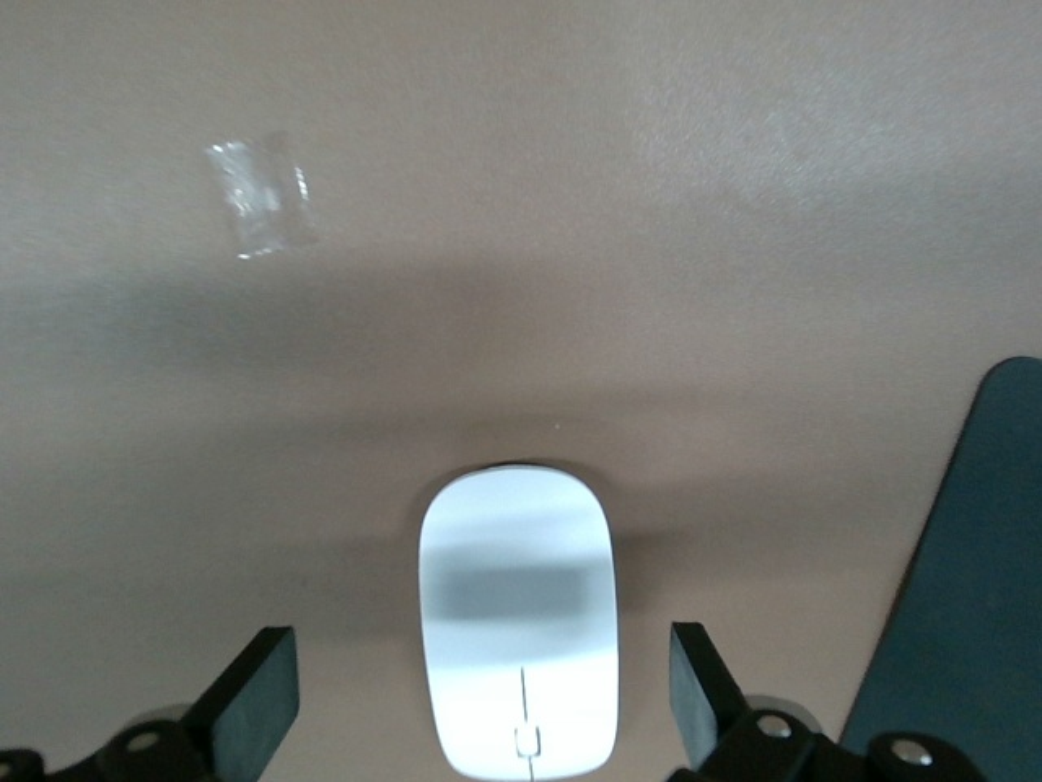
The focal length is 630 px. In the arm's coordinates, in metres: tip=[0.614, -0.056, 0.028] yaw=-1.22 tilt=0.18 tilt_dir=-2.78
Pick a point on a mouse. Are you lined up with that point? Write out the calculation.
Mouse: pixel (518, 619)
Going straight down, the gripper lands at: (491, 584)
Gap right in the image: about 0.007 m
Gap up in the image: about -0.012 m
Image right, in the arm's axes = (cos(yaw), sin(yaw)) = (cos(-1.22), sin(-1.22)) = (0.344, -0.939)
Image up, in the arm's axes = (-sin(yaw), cos(yaw)) = (0.939, 0.344)
Move = gap right * image right + gap up * image up = 0.007 * (0.344, -0.939) + (-0.012) * (0.939, 0.344) = (-0.009, -0.011) m
Target = tip + move = (0.614, -0.056) + (-0.009, -0.011) = (0.605, -0.067) m
Length of the move = sqrt((-0.009)^2 + (-0.011)^2) = 0.014 m
Lined up (within 0.02 m)? 0.014 < 0.02, so yes
